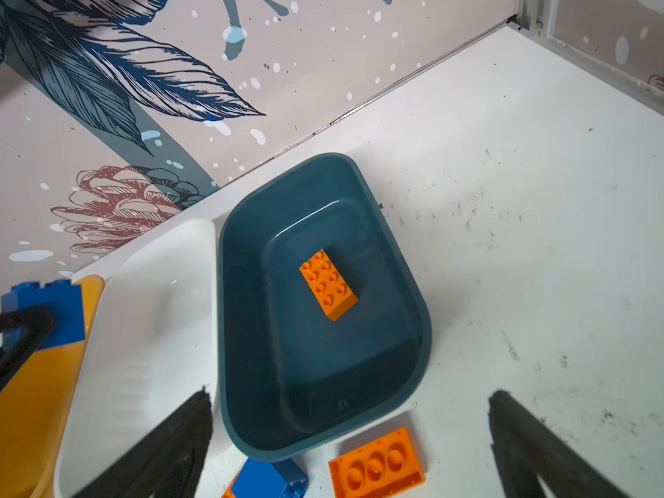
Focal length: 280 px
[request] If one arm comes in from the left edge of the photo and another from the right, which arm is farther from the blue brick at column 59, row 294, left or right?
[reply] right
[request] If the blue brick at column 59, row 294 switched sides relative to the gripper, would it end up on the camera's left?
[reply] no
